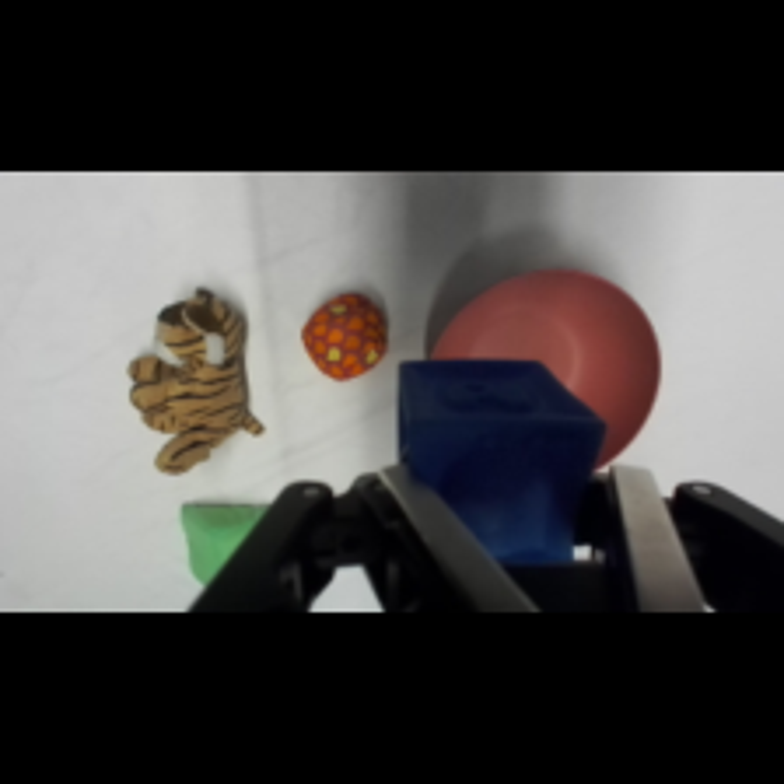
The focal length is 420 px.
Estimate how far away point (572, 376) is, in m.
0.374
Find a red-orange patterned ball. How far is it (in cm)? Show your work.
Location: (348, 337)
Opposite edges: (315, 362), (379, 314)
Apparent size = √((379 − 315)² + (362 − 314)²) = 80 px
Physical size ≈ 6.3 cm
Distance from the camera = focal length × physical size / apparent size = 420 × 6.3 / 80 = 33.1 cm
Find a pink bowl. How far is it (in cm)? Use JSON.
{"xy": [593, 337], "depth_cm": 35.3}
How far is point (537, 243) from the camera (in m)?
0.345
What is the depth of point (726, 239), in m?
0.342
